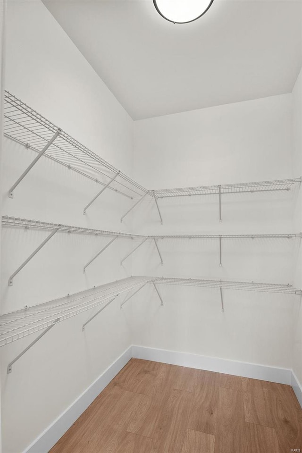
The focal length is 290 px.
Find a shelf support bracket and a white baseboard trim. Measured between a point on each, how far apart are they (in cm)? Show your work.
Shelf support bracket: pixel (33, 163), depth ≈ 127.1 cm
White baseboard trim: pixel (214, 364), depth ≈ 230.1 cm
Offset across the image ≈ 168.5 cm
Depth offset = 230.1 - 127.1 = 103.0 cm
Straight-line distance = sqrt(offset across the image^2 + depth offset^2) = sqrt(168.5^2 + 103.0^2) = 197.5 cm
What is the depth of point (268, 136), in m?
2.271
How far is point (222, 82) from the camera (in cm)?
211.7
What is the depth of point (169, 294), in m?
2.483
